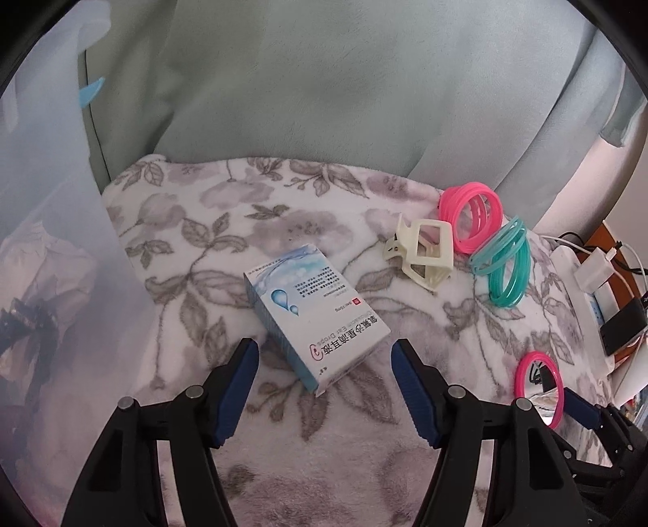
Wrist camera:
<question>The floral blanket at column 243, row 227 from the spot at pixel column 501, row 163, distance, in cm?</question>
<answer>26.0 centimetres</answer>
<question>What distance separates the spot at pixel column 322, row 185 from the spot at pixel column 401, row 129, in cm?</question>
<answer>9.8 centimetres</answer>
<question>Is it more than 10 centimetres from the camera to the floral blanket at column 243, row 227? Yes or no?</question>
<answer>yes</answer>
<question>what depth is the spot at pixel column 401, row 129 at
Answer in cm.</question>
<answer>19.9 centimetres</answer>
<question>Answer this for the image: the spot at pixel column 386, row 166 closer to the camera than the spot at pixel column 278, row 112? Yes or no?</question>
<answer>no</answer>
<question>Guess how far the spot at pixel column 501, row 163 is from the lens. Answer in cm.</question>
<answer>18.7 centimetres</answer>
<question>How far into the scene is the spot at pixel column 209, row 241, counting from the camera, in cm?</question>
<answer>17.0 centimetres</answer>
